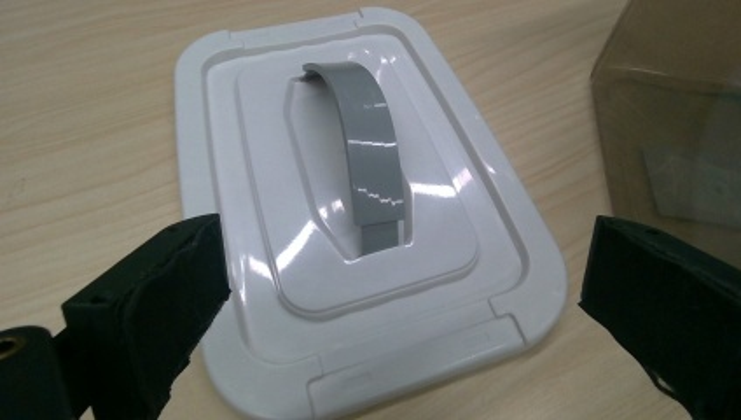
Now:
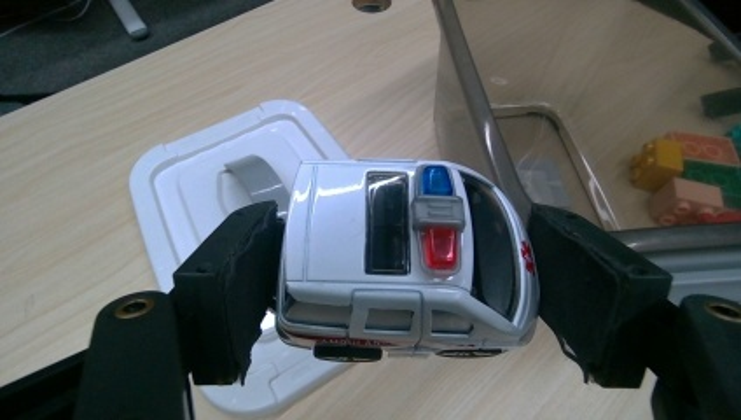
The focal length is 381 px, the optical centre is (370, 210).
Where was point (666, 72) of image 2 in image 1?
out of view
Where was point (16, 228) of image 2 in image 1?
[29, 93]
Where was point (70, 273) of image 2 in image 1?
[77, 163]
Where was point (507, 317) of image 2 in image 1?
moved
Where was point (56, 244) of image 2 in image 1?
[71, 123]
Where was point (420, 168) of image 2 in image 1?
moved
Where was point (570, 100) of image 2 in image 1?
out of view
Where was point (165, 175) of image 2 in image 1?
[222, 70]
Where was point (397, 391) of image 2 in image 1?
out of view
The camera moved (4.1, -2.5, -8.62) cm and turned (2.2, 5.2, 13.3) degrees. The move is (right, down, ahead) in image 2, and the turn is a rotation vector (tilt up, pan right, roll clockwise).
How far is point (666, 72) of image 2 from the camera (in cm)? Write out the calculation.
Same point in image 1: out of view, so can't triangulate
Depth ≈ 25.6 cm
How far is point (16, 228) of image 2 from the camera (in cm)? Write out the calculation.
Same point in image 1: (29, 93)
Lens distortion: small
Corrected for the turn = (29, 93) rotated by (-2.2, -5.2, -13.3) degrees = (-54, 191)
Disparity in x = -54 - 16 = -70 px
Pixels from centre = -54 - 370 = -424 px
Depth = (focal length × move right - pixels from centre × move ahead) / disparity = (381 × 4.1 - (-424) × (-8.62)) / (-70) = (1562.1 - 3654.88) / (-70) = -2092.78 / (-70) = 29.9 cm
